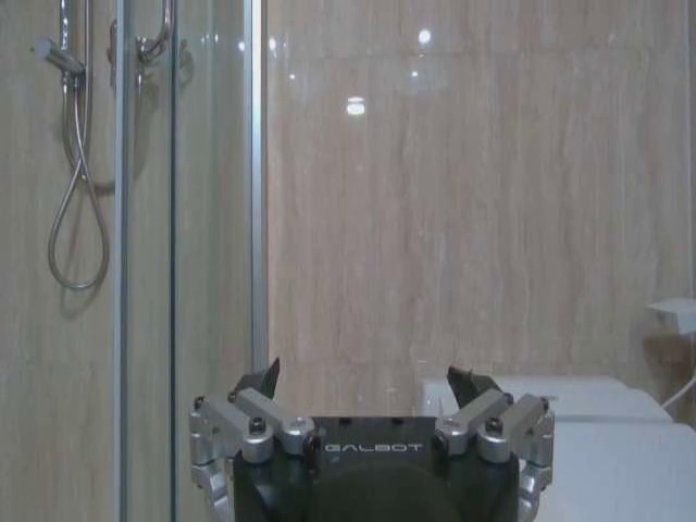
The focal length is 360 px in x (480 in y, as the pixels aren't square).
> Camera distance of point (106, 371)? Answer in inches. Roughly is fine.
33 inches
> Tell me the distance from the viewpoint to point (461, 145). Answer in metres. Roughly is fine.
0.85 metres
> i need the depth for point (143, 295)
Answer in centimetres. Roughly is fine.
41 centimetres
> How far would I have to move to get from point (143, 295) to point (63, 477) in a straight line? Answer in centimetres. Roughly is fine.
70 centimetres
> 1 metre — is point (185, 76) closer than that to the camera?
yep
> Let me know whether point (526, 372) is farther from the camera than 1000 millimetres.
nope
